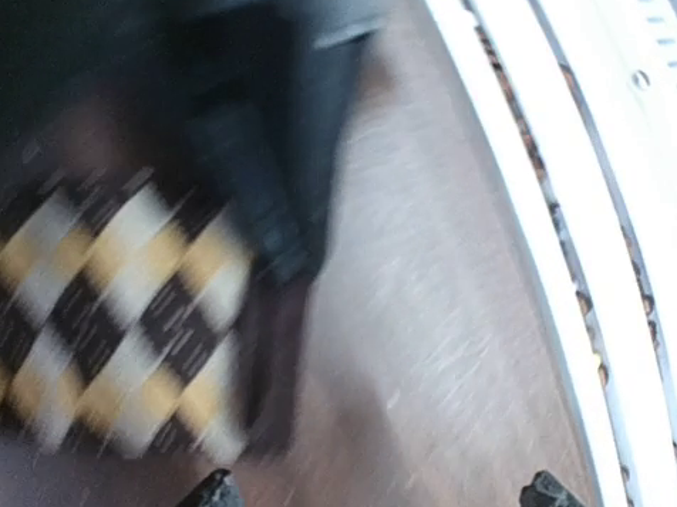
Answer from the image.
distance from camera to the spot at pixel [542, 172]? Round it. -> Approximately 15 centimeters.
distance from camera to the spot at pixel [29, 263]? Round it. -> Approximately 12 centimeters.
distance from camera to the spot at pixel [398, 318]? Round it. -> Approximately 14 centimeters.
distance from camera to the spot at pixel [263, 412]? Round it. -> Approximately 13 centimeters.
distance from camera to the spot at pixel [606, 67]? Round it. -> Approximately 16 centimeters.
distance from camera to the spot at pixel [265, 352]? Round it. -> Approximately 13 centimeters.
